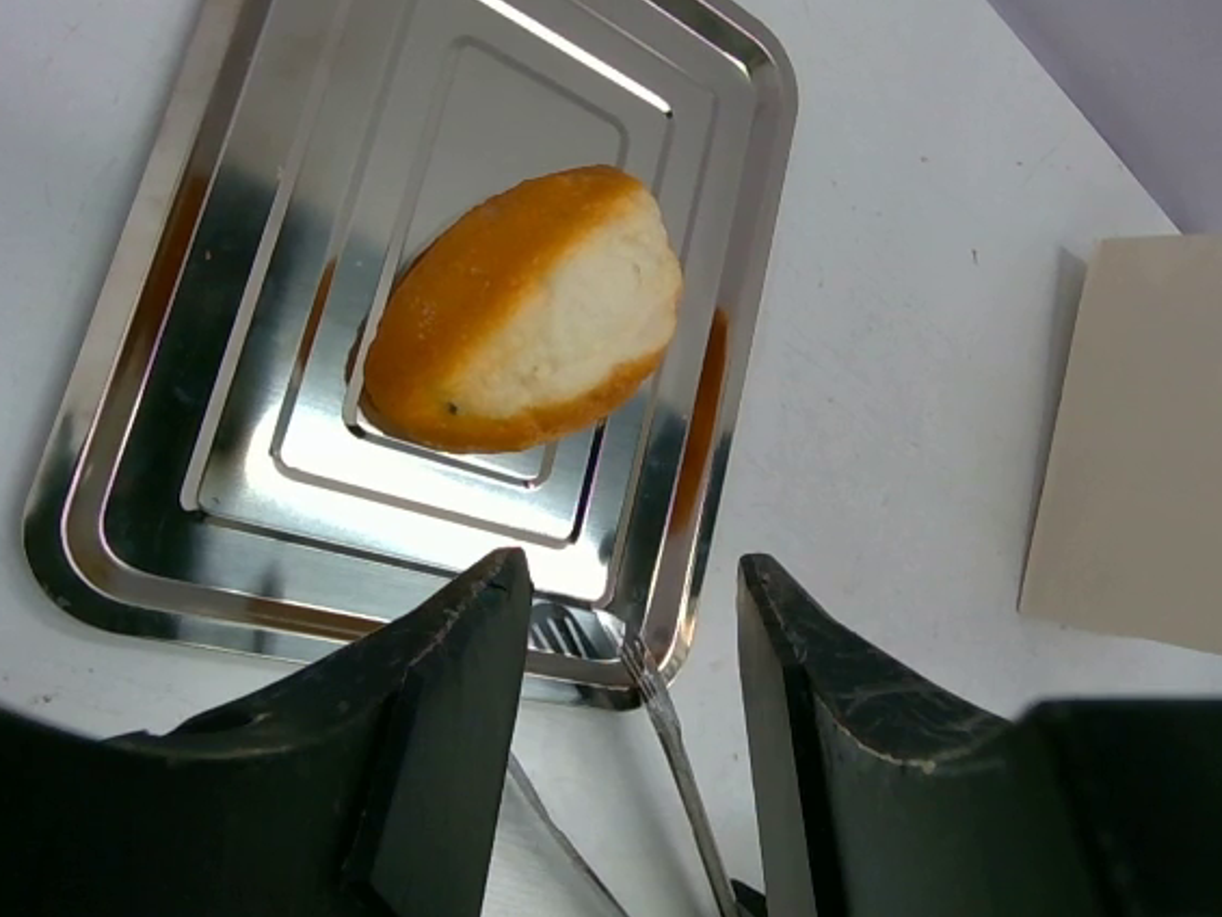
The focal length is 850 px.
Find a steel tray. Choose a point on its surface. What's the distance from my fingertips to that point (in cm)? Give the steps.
Where the fingertips would meet: at (630, 571), depth ≈ 14.9 cm
Steel tray: at (217, 504), depth ≈ 29.9 cm
Forward = object depth − fingertip depth = 29.9 − 14.9 = 15.0 cm
Right of the fingertips ≈ -15.2 cm
Down from the fingertips ≈ -0.6 cm
Total distance = √(forward² + right² + down²) = √(15.0² + (-15.2)² + (-0.6)²) = 21.4 cm
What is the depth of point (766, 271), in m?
0.445
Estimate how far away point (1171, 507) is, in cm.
50.3
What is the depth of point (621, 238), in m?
0.325
